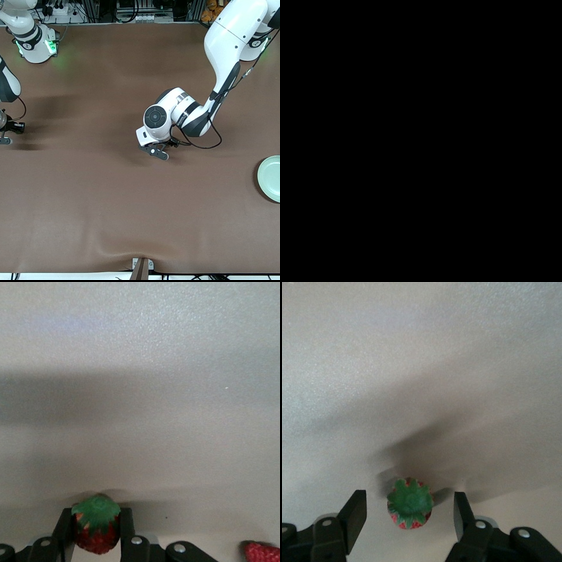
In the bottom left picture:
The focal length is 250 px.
The estimated width of the small red strawberry @ x=95, y=528 is 1.0 inches.
From where the picture was taken, the small red strawberry @ x=95, y=528 is about 5.4 inches away.
